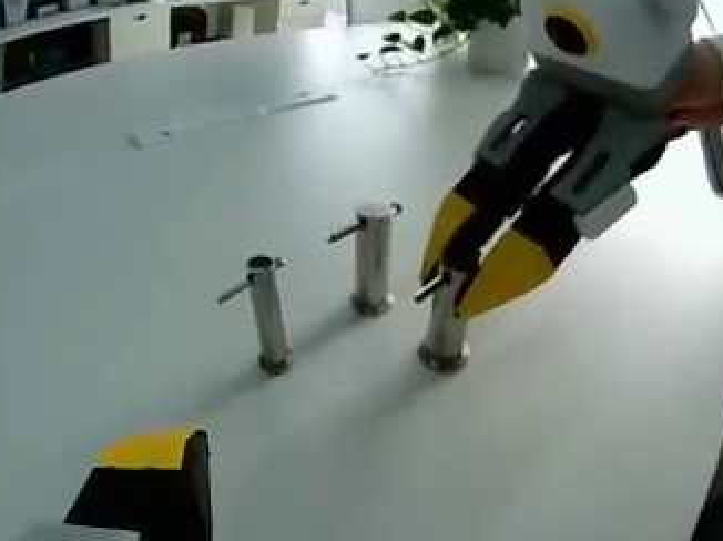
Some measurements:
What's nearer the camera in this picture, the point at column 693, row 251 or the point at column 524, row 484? The point at column 524, row 484.
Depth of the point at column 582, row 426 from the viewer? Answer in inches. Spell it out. Eight inches.
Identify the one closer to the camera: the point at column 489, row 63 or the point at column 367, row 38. The point at column 489, row 63.
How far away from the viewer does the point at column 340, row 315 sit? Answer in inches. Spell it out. Eleven inches.
